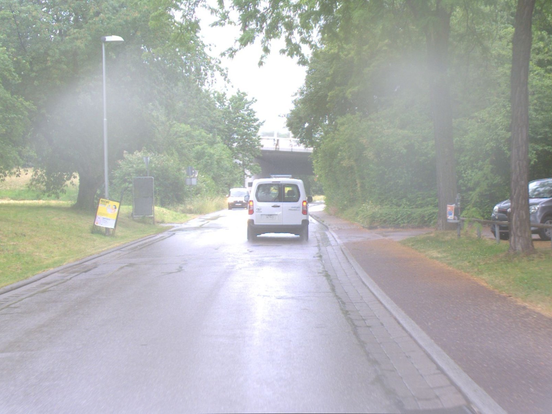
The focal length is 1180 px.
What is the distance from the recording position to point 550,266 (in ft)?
58.3

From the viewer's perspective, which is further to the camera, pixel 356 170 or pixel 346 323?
pixel 356 170

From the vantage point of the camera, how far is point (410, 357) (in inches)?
403

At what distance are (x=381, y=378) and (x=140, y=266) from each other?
43.3 ft

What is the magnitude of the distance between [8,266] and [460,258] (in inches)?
323

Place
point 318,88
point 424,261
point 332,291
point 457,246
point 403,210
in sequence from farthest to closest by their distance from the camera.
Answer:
1. point 318,88
2. point 403,210
3. point 457,246
4. point 424,261
5. point 332,291

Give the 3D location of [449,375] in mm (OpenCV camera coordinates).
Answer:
(1362, 1320, 9291)

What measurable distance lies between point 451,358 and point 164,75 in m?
33.1

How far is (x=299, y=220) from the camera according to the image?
33.3m

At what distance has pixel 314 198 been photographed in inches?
1319

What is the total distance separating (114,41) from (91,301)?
22.7 metres

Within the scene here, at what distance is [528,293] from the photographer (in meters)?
14.9

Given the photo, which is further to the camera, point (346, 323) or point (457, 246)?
point (457, 246)

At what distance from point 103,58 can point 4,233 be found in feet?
50.1

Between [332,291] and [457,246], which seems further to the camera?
[457,246]

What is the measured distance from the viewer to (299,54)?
34836 mm

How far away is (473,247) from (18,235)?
410 inches

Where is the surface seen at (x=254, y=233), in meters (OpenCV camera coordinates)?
(-0.62, 0.74, 33.78)

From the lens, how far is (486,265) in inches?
756

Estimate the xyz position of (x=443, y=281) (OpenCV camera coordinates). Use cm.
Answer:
(250, 110, 1759)

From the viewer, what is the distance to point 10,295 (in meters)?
17.1

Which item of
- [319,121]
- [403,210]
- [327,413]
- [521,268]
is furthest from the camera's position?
[319,121]

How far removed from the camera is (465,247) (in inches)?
976
